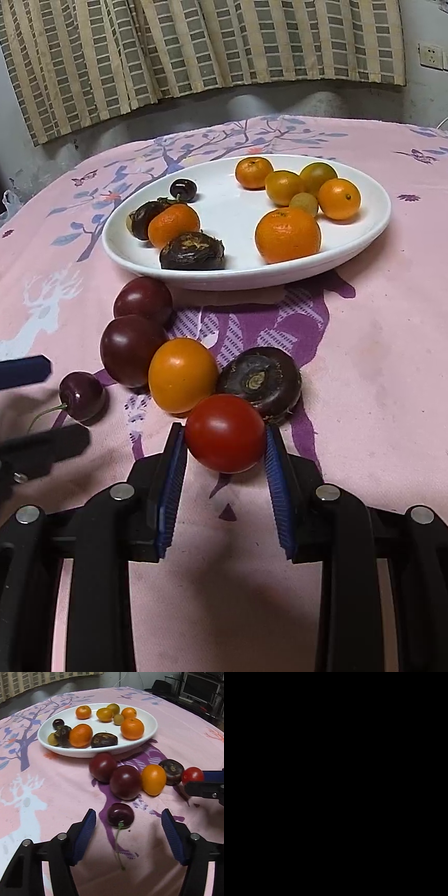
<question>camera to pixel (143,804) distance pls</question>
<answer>roughly 0.156 meters</answer>
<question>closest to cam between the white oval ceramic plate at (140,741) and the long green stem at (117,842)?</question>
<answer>the long green stem</answer>
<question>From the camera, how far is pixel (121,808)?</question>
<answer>roughly 0.127 meters</answer>
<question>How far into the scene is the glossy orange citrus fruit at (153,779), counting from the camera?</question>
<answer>roughly 0.145 meters</answer>
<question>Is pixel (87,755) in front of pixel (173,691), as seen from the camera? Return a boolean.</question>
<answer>true</answer>
